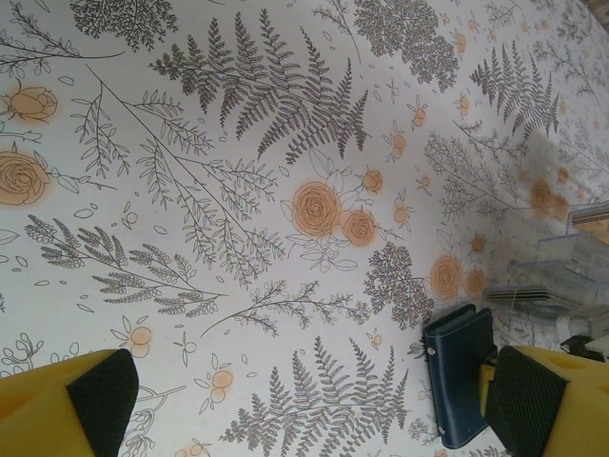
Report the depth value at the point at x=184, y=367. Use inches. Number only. 8.7
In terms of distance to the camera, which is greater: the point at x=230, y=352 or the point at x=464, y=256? point at x=464, y=256
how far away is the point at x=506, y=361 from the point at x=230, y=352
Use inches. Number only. 7.2
